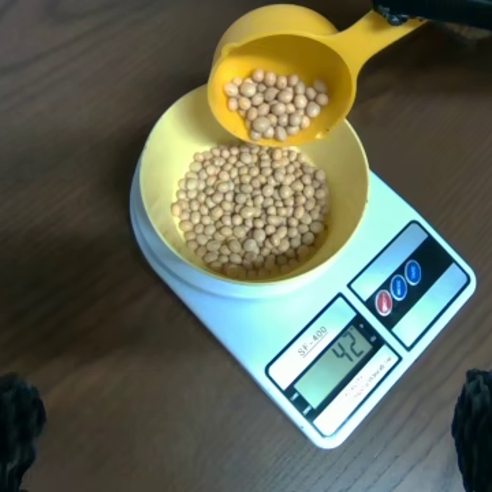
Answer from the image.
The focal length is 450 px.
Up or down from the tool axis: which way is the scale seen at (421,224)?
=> Down.
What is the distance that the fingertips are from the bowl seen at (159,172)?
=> 17.9 centimetres.
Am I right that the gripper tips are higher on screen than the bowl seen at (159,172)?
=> No.
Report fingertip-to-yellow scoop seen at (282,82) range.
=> 15.1 centimetres.
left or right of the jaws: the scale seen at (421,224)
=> Right.
